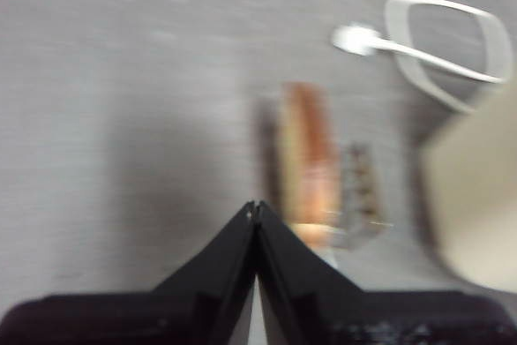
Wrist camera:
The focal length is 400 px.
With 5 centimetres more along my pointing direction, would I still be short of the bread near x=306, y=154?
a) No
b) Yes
b

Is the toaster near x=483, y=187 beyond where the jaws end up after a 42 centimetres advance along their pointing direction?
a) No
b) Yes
a

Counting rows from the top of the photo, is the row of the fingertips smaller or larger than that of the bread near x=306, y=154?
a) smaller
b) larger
b

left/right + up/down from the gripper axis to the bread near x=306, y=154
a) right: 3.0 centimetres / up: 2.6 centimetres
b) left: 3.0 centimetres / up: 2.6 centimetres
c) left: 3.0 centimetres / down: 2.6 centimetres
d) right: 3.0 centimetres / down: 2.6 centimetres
d

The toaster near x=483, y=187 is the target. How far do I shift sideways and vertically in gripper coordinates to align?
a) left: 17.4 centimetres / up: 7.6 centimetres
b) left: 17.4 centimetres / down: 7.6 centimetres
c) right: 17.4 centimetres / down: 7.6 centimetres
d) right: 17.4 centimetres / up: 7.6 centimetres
c

